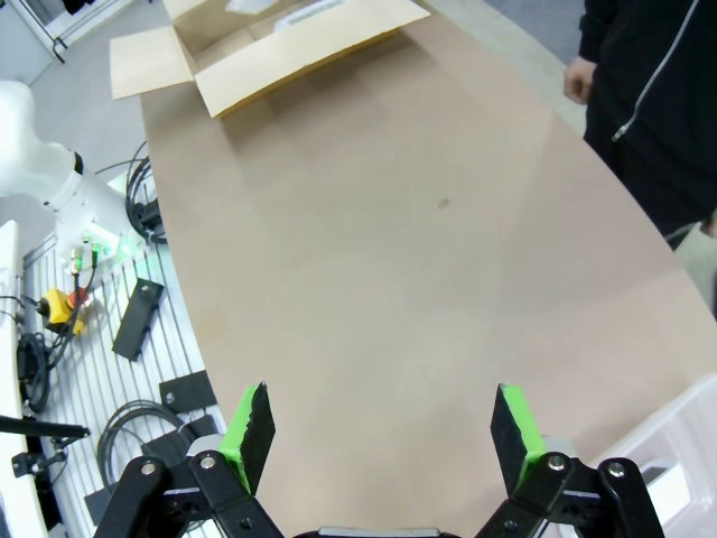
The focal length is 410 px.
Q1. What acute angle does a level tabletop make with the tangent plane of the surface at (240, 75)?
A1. 1°

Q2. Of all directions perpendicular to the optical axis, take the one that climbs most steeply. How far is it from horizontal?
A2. 23°

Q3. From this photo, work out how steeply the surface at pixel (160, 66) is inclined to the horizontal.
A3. 23°

